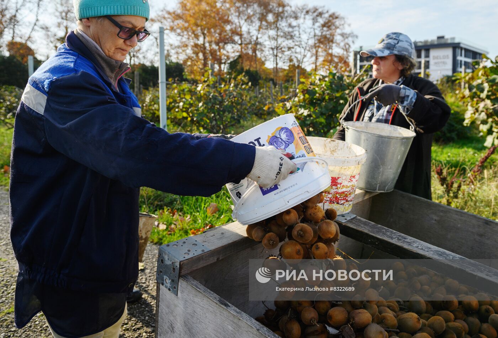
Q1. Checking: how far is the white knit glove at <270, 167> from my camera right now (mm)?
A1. 1242

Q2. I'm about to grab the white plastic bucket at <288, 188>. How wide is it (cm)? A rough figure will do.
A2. 30

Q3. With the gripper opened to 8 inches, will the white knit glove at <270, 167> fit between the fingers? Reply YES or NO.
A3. YES

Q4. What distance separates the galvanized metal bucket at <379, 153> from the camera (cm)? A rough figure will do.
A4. 191

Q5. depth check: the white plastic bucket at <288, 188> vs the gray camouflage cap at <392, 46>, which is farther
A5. gray camouflage cap

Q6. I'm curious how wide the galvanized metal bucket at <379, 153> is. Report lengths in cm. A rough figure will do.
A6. 29

